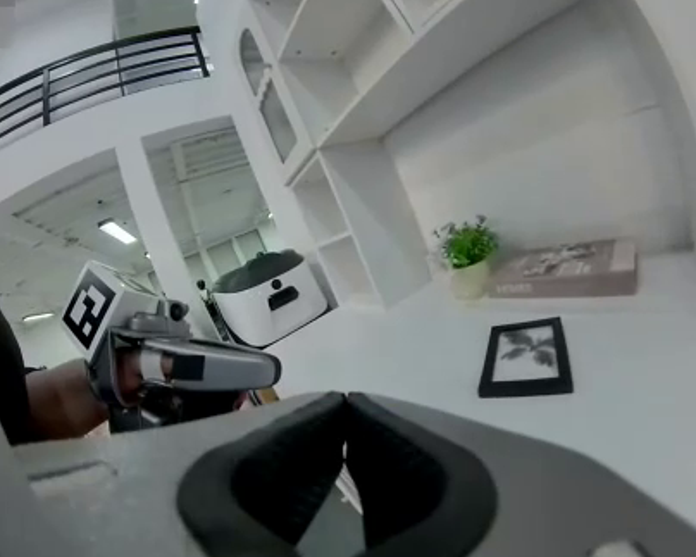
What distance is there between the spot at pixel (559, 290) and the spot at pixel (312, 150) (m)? About 0.689 m
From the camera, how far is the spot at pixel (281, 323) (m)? About 1.268 m
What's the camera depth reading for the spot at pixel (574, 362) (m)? About 0.267 m
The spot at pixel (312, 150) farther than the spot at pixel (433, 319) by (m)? About 0.116 m
